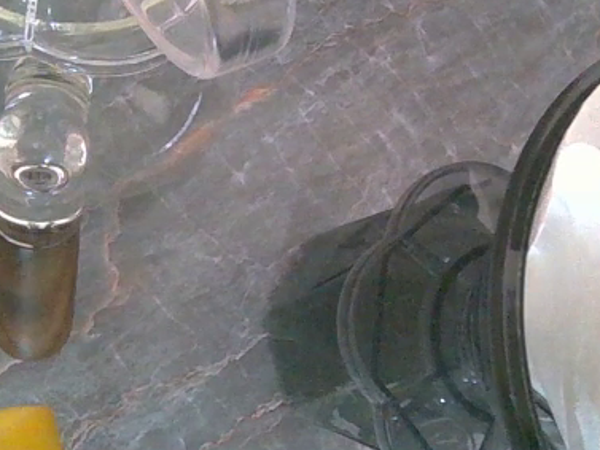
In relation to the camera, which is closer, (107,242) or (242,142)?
(107,242)

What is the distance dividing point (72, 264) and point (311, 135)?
0.131 meters

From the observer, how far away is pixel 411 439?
6.23 inches

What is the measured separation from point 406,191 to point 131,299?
0.120m

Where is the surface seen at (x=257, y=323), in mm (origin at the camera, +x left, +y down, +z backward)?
(17, 39, -250)

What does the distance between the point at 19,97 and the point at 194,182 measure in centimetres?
11.5

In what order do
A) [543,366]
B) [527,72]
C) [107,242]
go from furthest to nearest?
[527,72] > [107,242] > [543,366]

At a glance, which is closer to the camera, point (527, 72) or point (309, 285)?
point (309, 285)

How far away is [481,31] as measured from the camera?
0.998 ft

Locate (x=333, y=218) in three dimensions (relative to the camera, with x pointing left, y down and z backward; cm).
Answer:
(-1.4, -0.3, -26.6)

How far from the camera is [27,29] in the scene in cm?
13.1

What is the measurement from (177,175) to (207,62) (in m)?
0.168

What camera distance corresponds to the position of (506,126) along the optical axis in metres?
0.300

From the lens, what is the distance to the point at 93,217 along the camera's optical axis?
0.783 ft

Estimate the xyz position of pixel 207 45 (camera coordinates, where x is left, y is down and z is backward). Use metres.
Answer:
(0.012, -0.024, -0.083)

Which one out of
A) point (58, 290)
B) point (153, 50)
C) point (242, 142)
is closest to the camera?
point (153, 50)

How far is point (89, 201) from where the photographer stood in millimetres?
239

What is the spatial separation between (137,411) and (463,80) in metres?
0.205

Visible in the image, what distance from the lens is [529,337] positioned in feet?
0.288

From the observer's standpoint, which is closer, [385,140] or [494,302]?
[494,302]

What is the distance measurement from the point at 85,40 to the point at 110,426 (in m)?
0.148

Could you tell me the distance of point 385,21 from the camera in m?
0.289

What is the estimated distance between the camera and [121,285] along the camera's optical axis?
9.36 inches
